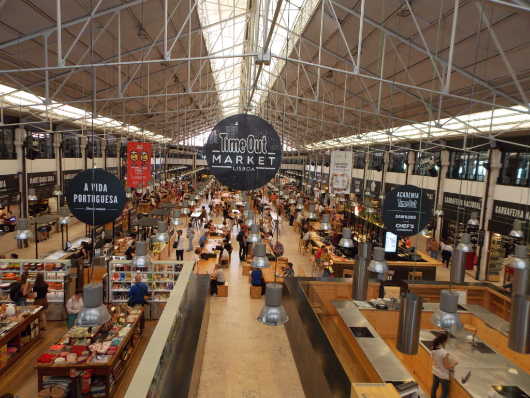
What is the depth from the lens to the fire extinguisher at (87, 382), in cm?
571.1
